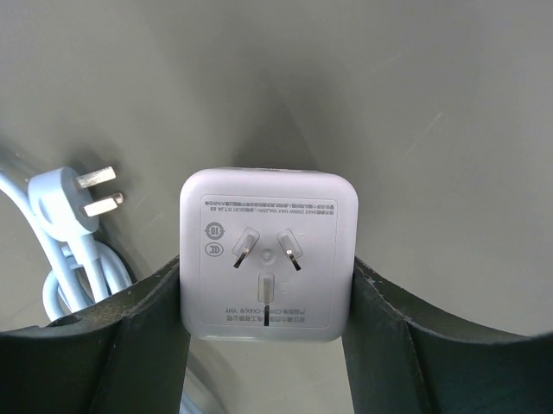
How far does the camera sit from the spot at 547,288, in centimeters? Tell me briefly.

Relative to the camera, the spot at 547,288 sits at a depth of 16.6 centimeters.

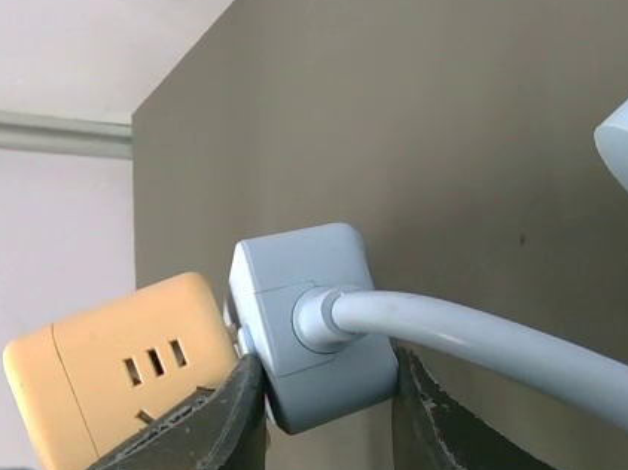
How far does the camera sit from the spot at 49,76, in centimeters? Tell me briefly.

Relative to the camera, the spot at 49,76 sits at a depth of 48.5 centimeters.

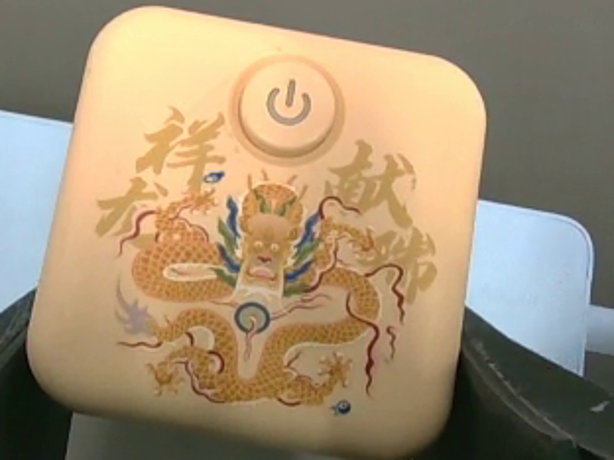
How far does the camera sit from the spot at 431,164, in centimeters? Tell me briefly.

Relative to the camera, the spot at 431,164 sits at a depth of 10.3 centimeters.

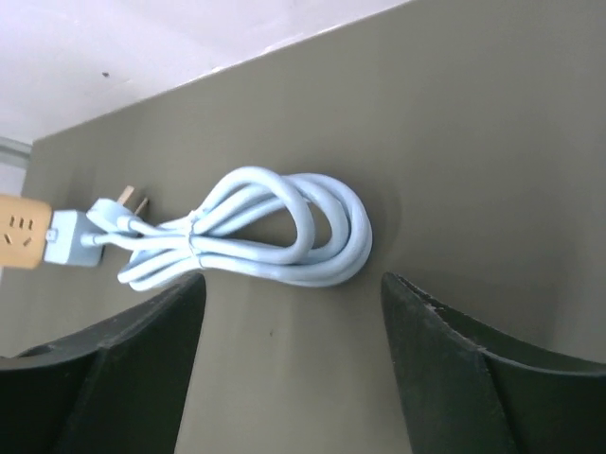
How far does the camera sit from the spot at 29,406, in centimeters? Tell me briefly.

Relative to the camera, the spot at 29,406 sits at a depth of 5.3 centimeters.

